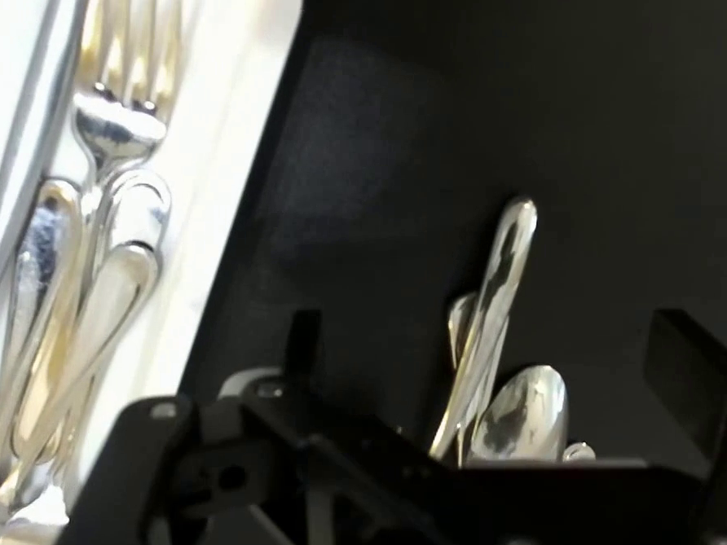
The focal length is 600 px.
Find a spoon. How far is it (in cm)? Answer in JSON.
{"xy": [523, 415], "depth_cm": 23.4}
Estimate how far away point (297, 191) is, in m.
0.198
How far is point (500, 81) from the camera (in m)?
0.194
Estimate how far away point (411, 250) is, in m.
0.211
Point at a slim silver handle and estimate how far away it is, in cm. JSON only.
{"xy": [497, 309], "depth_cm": 22.3}
